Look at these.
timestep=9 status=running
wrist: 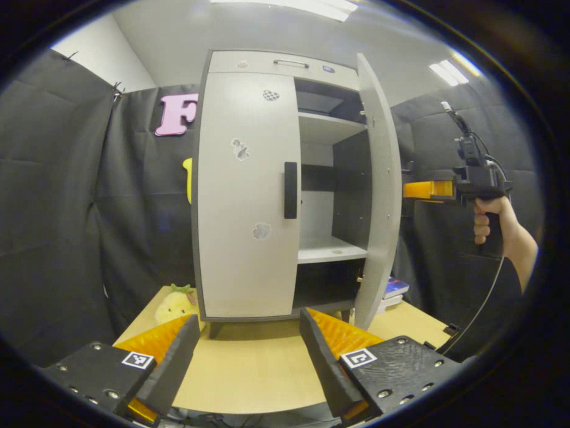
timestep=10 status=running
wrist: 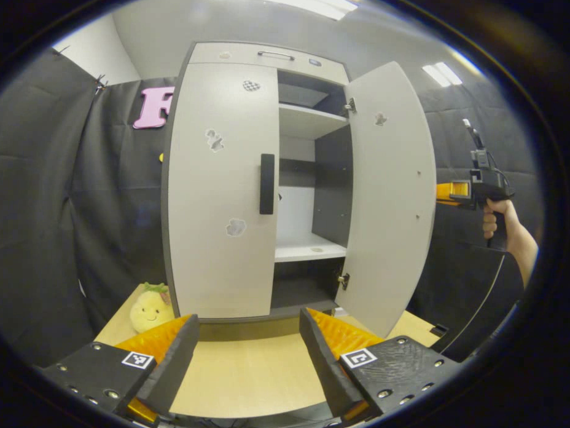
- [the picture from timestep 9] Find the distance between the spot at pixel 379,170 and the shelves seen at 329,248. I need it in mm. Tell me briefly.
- approx 339 millimeters
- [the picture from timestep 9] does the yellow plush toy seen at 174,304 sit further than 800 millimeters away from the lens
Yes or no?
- No.
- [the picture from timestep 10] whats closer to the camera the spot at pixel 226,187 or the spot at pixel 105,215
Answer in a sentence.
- The spot at pixel 226,187 is the nearer one.
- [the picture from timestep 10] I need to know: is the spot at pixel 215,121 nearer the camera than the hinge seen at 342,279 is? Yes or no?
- Yes.
